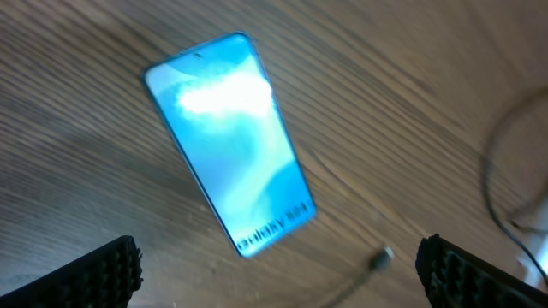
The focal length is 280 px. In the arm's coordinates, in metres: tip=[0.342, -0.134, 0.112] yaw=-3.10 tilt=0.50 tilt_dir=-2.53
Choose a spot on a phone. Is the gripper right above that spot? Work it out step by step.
Phone: at (208, 85)
Where the gripper would land: (206, 174)
Error right in the image ≈ 0.004 m
Error up in the image ≈ 0.061 m
Image right, in the arm's axes = (cos(yaw), sin(yaw)) = (cos(-3.10), sin(-3.10)) = (-0.999, -0.042)
Image up, in the arm's axes = (-sin(yaw), cos(yaw)) = (0.042, -0.999)
Move = error right * image right + error up * image up = 0.004 * (-0.999, -0.042) + 0.061 * (0.042, -0.999) = (-0.001, -0.061) m
Target = tip + move = (0.342, -0.134) + (-0.001, -0.061) = (0.341, -0.195) m
Length of the move = sqrt((-0.001)^2 + (-0.061)^2) = 0.061 m
Lined up (within 0.02 m)? 0.061 >= 0.02, so no
